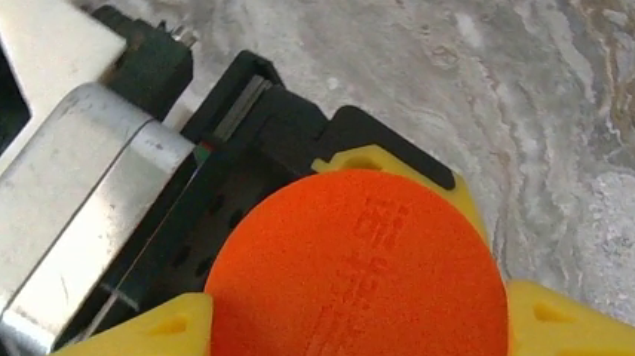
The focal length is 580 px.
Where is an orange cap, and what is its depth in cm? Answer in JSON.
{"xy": [355, 288], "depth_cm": 8.7}
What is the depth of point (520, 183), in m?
0.366
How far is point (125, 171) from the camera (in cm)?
9.6
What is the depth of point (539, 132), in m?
0.370
